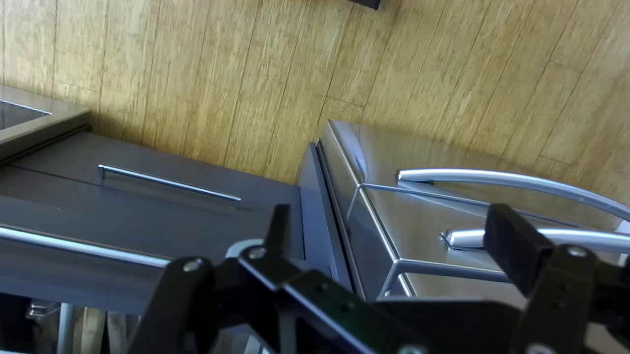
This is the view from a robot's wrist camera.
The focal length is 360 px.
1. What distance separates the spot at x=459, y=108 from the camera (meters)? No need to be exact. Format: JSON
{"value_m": 1.24}
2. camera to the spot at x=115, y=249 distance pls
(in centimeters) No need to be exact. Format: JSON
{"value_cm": 42}
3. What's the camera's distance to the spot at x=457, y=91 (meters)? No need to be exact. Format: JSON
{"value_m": 1.22}
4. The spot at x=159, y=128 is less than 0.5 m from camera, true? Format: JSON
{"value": false}
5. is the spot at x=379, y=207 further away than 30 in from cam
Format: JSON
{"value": false}
